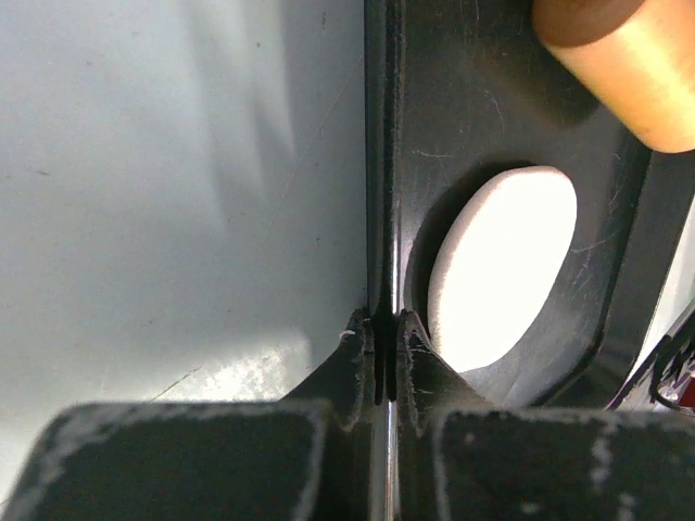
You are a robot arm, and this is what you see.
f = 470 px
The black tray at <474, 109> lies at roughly 147 millimeters from the camera.
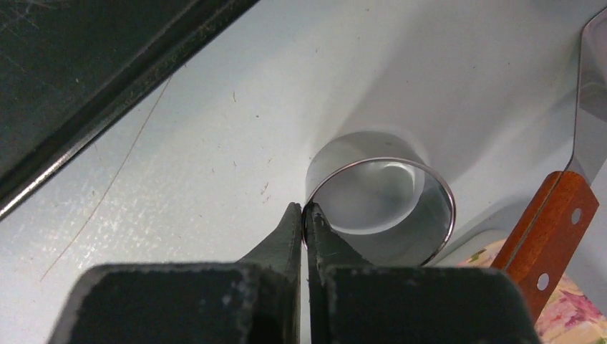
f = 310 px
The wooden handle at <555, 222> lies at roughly 112 millimeters from the camera.
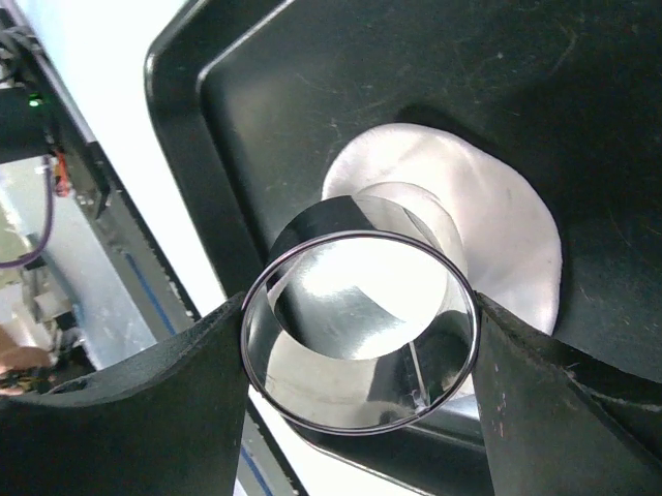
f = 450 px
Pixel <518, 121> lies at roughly 132 millimeters from the camera.
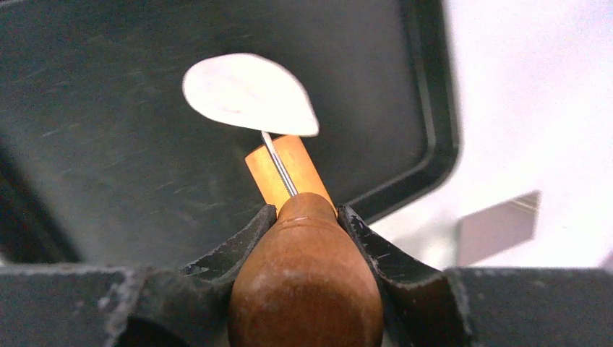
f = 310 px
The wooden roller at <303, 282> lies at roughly 60 millimeters from the camera.
